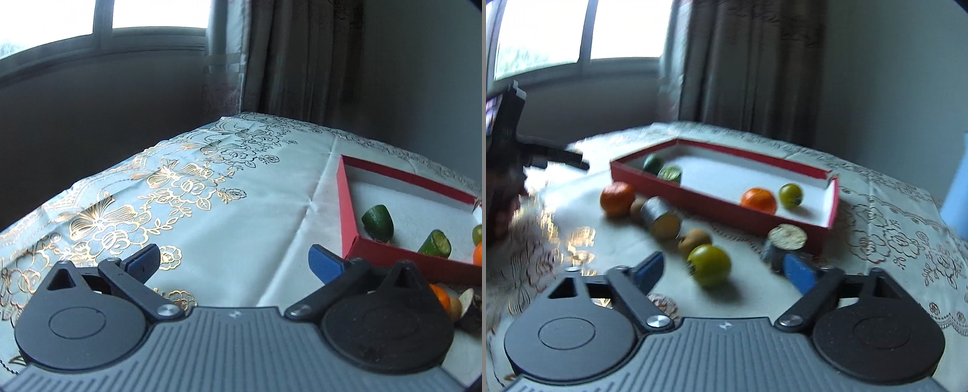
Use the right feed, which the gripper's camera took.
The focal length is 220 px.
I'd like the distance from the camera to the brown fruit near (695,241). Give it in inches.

Close to 8 inches.

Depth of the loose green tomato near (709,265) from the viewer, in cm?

Maybe 17 centimeters.

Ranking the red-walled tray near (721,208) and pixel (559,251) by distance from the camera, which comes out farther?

The red-walled tray near (721,208), it's more distant.

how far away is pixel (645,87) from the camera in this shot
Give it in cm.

Close to 89 centimeters.

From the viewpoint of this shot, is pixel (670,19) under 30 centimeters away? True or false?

False

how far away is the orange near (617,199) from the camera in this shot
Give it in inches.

9 inches or so.

